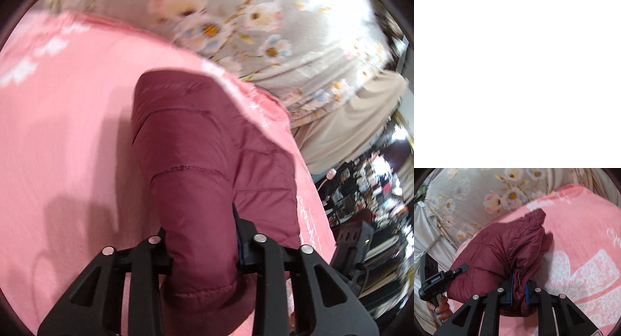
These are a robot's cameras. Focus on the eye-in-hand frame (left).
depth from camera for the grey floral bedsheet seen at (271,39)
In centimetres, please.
46.8 centimetres
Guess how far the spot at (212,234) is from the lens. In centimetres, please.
7.5 centimetres
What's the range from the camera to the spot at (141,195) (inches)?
7.1 inches
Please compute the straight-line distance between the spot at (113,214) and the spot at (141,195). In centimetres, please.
4.3 centimetres
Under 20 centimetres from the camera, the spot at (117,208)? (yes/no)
yes
